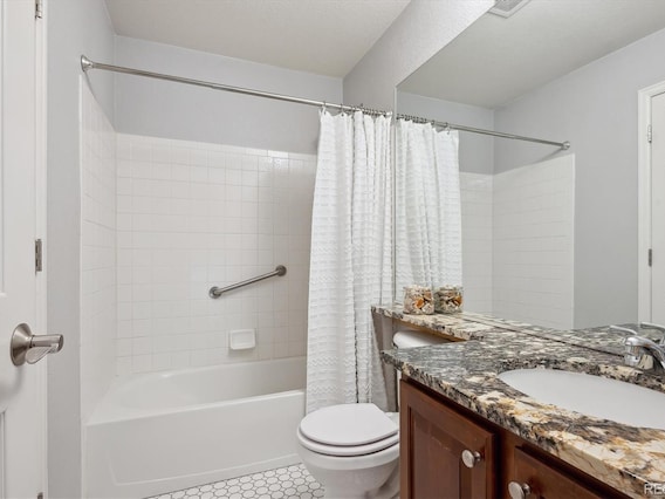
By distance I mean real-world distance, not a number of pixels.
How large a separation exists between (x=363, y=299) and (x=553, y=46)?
131cm

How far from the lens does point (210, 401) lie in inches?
92.6

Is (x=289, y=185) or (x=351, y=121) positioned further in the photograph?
(x=289, y=185)

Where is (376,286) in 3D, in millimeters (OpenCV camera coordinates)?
(240, 199, 1929)

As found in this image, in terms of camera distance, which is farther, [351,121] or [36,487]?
[351,121]

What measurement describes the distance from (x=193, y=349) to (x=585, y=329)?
7.23 feet

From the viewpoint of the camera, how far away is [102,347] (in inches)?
74.7

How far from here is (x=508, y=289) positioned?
4.22 feet

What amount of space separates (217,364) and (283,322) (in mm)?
520

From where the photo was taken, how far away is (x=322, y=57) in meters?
2.47

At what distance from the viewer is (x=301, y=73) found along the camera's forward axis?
8.80 ft

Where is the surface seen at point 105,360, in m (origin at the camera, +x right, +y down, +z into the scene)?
(-1.21, 0.59, 1.97)

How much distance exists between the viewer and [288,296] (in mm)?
2641

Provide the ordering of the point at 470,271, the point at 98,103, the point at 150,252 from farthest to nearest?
1. the point at 150,252
2. the point at 98,103
3. the point at 470,271

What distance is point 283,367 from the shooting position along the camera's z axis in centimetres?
254

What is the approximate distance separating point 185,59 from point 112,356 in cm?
193

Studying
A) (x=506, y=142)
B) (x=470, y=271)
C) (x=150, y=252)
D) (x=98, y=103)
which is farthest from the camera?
(x=150, y=252)

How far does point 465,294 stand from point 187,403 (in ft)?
5.98

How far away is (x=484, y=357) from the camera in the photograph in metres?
0.93

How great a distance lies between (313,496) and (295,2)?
248 centimetres

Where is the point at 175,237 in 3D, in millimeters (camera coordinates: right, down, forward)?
(-1028, -81, 2390)

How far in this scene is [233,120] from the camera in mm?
2515

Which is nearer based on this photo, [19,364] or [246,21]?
[19,364]
